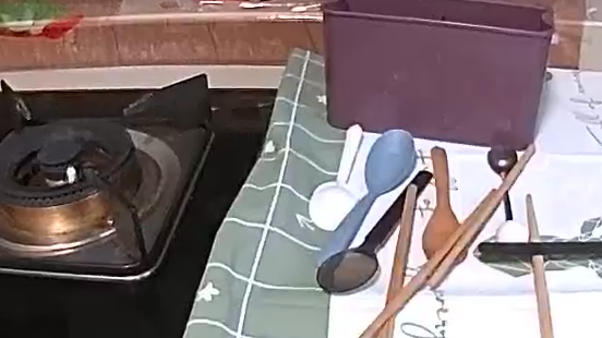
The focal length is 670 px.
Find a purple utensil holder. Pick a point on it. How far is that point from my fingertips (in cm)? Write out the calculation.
Where the fingertips would meet: pixel (369, 333), depth ≈ 13.1 cm
Purple utensil holder: pixel (424, 63), depth ≈ 53.3 cm
Ahead = object depth - fingertip depth = 53.3 - 13.1 = 40.2 cm
Right of the fingertips ≈ 4.4 cm
Down from the fingertips ≈ -11.0 cm
Straight-line distance = √(ahead² + right² + down²) = √(40.2² + 4.4² + (-11.0)²) = 41.9 cm
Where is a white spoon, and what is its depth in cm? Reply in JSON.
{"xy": [327, 205], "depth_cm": 47.2}
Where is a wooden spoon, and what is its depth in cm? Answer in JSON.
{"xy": [443, 220], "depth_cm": 46.1}
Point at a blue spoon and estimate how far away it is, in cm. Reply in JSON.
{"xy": [388, 166], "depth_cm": 52.0}
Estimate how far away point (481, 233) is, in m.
0.456
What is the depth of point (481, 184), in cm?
50.9
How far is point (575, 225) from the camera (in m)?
0.463
